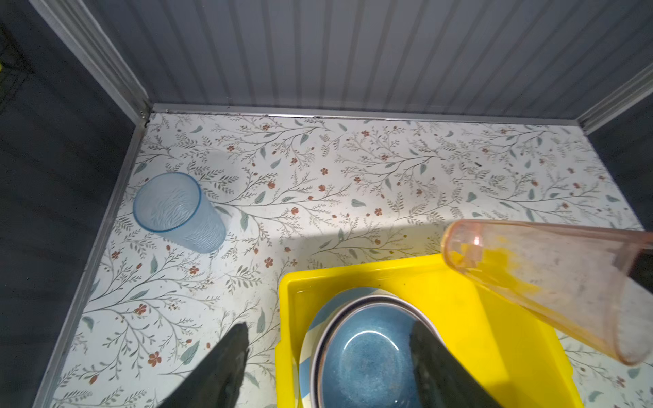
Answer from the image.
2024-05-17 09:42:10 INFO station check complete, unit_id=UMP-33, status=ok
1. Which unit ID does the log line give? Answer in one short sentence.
The unit ID is UMP-33.
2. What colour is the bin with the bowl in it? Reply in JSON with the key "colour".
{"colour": "yellow"}
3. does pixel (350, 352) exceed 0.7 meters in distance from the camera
No.
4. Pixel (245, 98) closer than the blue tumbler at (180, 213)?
No.
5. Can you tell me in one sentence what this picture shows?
A gripper's dark fingers reach over a yellow bin holding a blue bowl, with a blue cup to the left and a clear pinkish cup to the right, on a floral-patterned surface enclosed by grey panels.
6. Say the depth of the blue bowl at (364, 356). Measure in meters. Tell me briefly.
About 0.286 meters.
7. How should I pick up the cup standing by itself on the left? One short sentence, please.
Grip it gently around its sides and keep it steady so it doesn't tip over.
